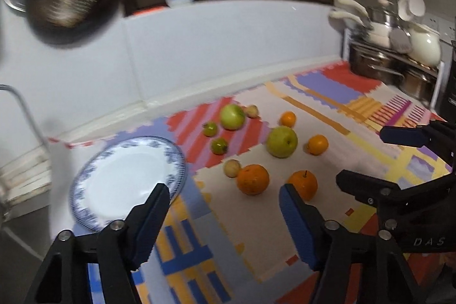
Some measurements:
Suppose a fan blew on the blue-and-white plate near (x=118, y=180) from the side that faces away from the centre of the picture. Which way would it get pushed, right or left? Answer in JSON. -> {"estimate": "right"}
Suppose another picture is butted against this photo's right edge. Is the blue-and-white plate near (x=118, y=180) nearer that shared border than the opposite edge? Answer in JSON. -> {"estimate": "no"}
